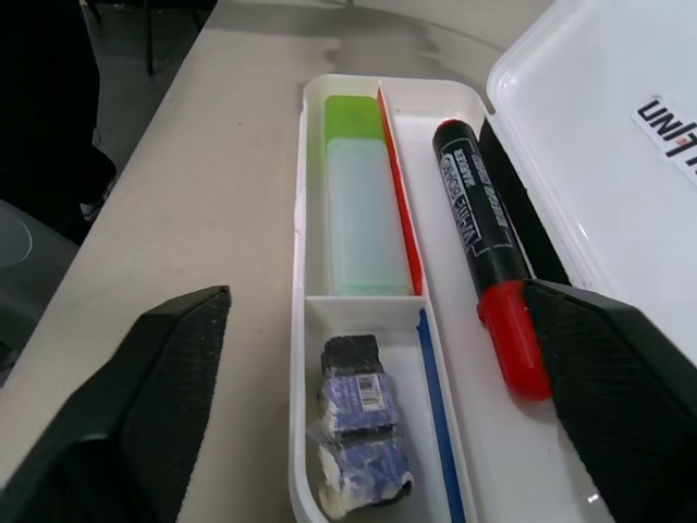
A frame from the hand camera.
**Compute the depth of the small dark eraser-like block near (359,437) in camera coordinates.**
0.106 m

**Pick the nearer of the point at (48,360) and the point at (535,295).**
the point at (535,295)

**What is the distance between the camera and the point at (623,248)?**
0.137 m

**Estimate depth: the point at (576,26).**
0.181 m

